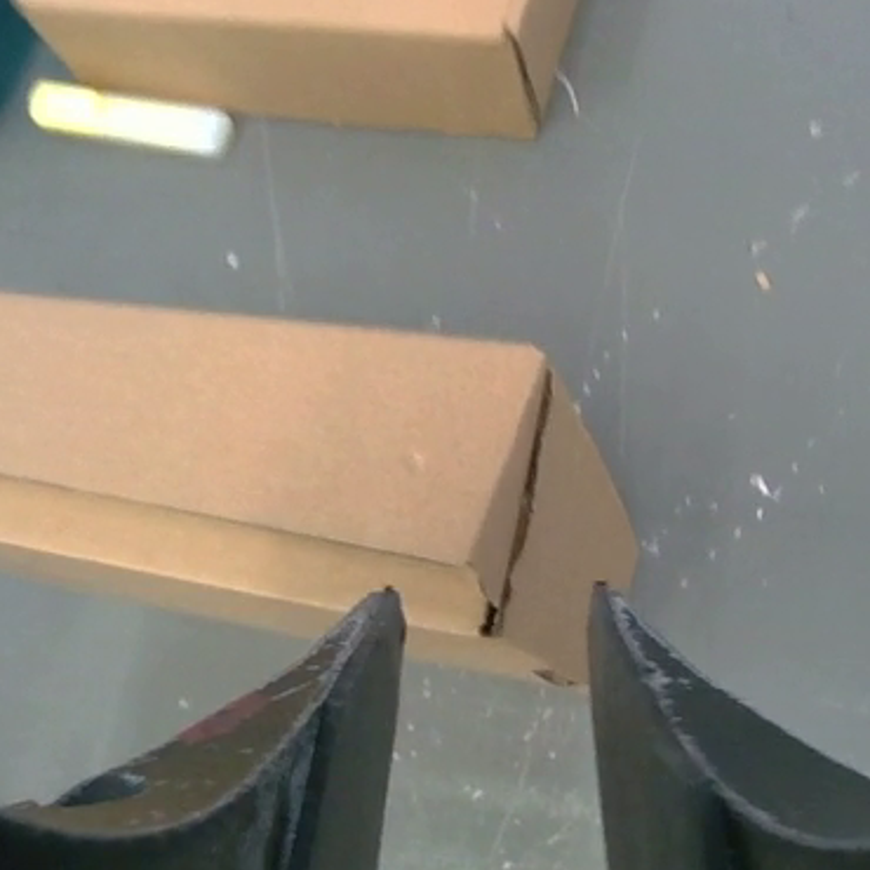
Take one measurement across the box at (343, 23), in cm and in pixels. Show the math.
Physical span ≈ 26.3 cm
Edge pixels: (34, 23), (567, 23)
Span in the image = 567 − 34 = 533 px
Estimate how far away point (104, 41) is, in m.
0.447
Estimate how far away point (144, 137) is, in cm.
47.0
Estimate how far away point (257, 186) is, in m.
0.458
